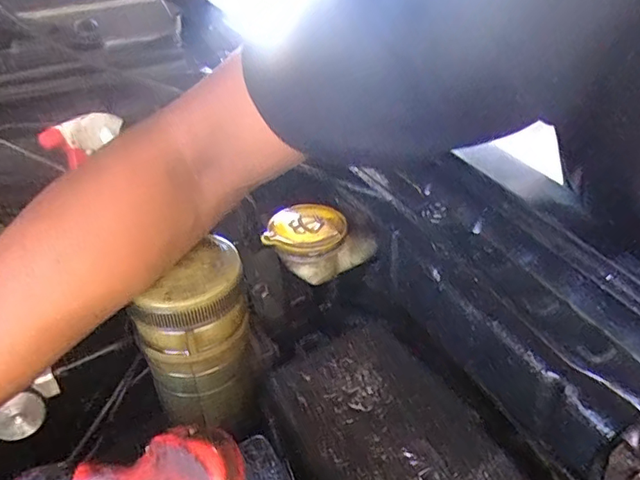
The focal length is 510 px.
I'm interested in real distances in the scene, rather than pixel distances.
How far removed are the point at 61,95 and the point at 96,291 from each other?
0.960 feet

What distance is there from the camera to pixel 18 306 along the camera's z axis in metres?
0.260

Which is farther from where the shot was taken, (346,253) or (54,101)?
(54,101)

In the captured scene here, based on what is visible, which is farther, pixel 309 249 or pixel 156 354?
pixel 309 249

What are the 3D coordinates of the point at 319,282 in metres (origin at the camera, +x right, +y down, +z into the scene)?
(0.000, 0.033, 0.403)

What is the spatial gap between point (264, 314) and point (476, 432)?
8.30 inches

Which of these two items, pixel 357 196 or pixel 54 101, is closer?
pixel 357 196

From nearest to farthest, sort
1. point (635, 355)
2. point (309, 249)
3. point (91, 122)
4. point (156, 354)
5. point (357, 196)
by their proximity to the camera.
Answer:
point (635, 355) < point (156, 354) < point (309, 249) < point (357, 196) < point (91, 122)

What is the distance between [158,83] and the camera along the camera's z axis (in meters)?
0.554

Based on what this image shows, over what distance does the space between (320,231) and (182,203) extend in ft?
0.373

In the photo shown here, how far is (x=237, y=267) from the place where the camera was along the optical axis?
0.341 meters

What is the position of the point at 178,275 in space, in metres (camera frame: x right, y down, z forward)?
(-0.089, 0.023, 0.325)

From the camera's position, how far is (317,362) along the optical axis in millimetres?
369

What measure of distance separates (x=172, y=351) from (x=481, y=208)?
8.84 inches

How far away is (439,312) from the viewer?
0.354m

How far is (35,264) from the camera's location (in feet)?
0.868

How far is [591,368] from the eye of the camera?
0.872 ft

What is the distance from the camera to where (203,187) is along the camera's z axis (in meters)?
0.311

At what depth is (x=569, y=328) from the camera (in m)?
0.282

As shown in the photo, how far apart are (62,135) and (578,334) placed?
1.466 feet

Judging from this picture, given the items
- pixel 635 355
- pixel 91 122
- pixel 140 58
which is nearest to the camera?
pixel 635 355

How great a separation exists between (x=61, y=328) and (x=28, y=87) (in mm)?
307

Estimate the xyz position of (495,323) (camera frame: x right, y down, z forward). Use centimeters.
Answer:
(11.3, 5.3, 33.0)
